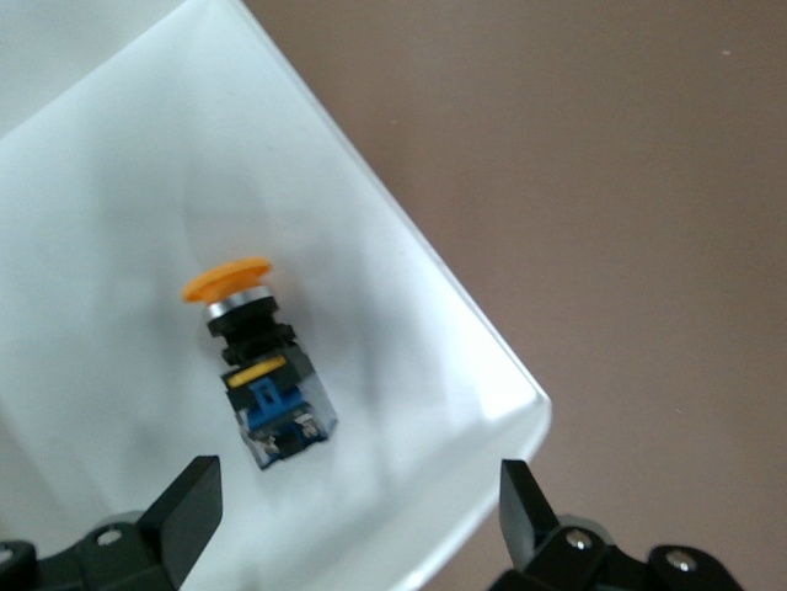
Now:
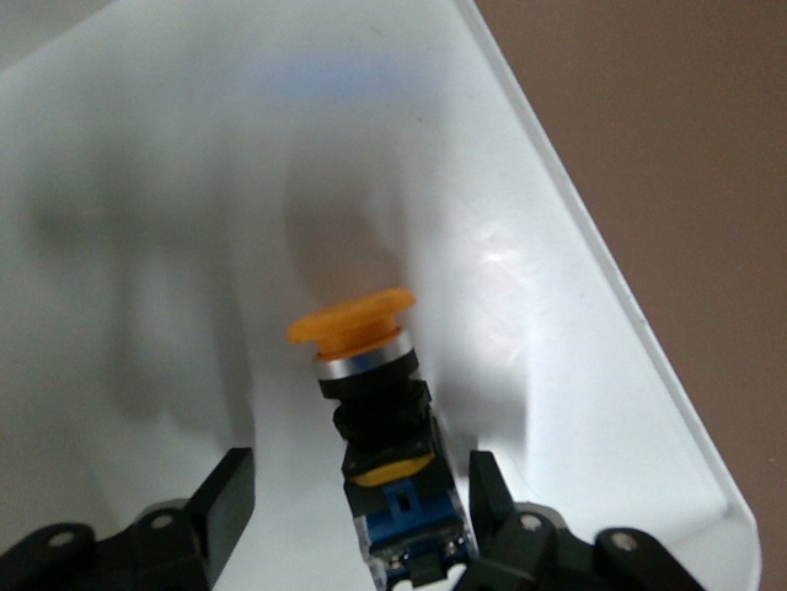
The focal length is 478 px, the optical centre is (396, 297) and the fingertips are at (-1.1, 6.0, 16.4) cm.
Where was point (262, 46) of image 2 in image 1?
[162, 112]
